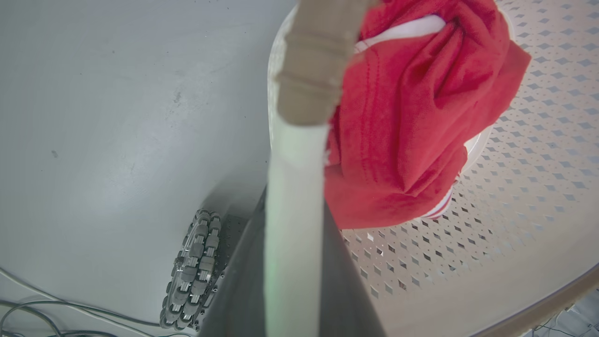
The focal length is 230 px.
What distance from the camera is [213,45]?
1.197 ft

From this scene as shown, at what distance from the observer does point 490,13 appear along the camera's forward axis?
0.393 feet

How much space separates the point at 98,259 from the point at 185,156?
0.999 feet

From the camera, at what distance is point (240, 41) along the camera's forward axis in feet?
1.213

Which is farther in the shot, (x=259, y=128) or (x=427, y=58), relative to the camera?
(x=259, y=128)

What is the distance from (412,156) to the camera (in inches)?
4.84

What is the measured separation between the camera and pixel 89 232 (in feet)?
1.436

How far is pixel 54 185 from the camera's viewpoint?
1.291 feet

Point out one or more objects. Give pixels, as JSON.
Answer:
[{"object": "white handle", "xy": [295, 210]}]

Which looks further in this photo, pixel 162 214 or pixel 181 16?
pixel 162 214

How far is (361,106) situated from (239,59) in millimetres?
317

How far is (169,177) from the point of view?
42.9 centimetres

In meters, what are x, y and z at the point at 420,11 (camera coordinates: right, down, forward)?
(0.067, -0.082, 0.123)

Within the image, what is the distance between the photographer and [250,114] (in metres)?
0.418

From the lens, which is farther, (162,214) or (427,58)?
(162,214)

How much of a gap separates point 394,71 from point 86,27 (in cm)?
45.0

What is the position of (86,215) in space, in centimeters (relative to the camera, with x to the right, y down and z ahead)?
(-40.7, 10.3, 42.4)

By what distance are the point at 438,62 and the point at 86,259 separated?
669 millimetres
